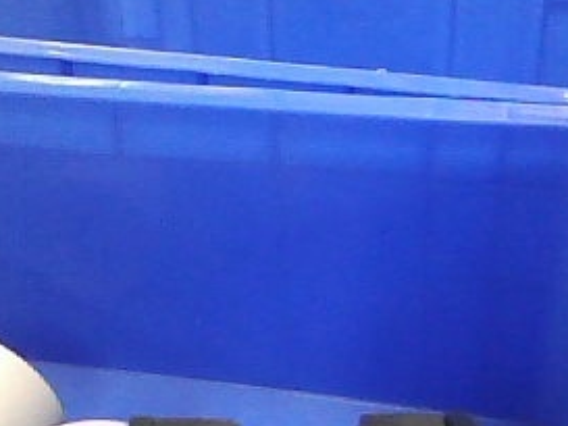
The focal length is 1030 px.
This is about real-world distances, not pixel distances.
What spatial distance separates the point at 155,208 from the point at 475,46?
1.161ft

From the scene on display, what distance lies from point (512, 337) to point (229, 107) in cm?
15.6

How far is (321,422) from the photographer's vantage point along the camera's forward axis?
1.550ft

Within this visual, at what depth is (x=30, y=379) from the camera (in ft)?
1.38

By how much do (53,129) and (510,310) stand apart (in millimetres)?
208

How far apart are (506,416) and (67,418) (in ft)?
0.67

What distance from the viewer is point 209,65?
45.0 centimetres

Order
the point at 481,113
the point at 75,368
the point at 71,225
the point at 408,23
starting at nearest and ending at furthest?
the point at 481,113 < the point at 71,225 < the point at 75,368 < the point at 408,23

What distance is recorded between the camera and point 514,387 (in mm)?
454

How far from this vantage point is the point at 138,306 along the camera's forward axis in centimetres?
48.0

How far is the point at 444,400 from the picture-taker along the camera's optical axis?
0.47 m

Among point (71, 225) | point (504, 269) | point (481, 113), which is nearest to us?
point (481, 113)

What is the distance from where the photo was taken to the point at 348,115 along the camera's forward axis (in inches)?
15.82

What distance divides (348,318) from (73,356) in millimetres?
145

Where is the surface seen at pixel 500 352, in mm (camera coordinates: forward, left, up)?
(445, -94, -61)

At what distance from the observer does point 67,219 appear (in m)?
0.46

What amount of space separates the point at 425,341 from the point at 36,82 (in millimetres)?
202

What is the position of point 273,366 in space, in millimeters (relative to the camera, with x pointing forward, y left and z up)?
(482, 5, -73)

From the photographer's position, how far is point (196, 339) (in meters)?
0.48

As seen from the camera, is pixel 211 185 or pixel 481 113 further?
pixel 211 185

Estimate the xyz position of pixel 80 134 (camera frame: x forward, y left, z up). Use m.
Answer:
(0.435, 0.086, 0.034)

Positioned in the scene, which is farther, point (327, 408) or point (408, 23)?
point (408, 23)

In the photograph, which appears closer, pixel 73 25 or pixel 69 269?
pixel 69 269
